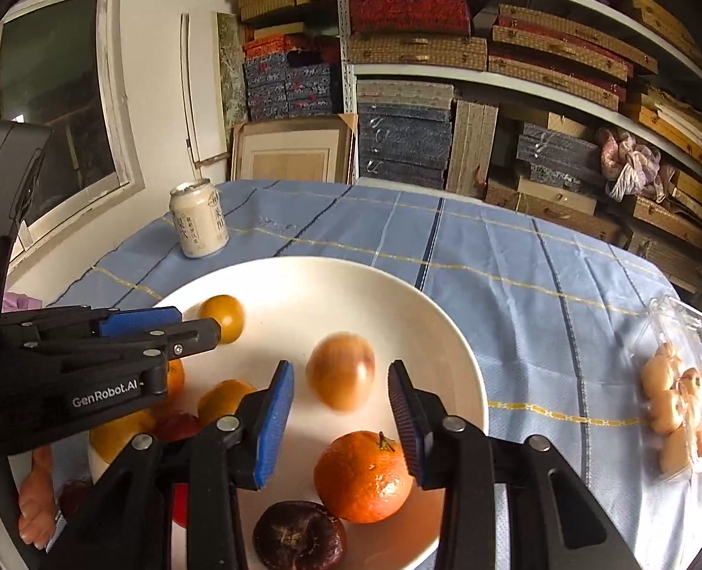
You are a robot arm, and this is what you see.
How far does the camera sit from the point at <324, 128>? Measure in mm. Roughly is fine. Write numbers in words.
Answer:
one thousand ninety-one millimetres
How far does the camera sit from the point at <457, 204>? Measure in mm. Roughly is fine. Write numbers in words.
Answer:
four hundred fifty-two millimetres
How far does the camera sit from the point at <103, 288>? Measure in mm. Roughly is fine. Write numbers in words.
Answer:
two hundred ninety-two millimetres
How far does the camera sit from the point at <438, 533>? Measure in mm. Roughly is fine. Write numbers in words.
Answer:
eighty-six millimetres
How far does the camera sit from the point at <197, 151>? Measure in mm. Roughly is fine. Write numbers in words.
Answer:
one thousand one hundred seventy-one millimetres
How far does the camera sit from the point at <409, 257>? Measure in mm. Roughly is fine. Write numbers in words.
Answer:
three hundred twenty-two millimetres
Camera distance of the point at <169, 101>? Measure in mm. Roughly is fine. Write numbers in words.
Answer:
nine hundred thirty-one millimetres
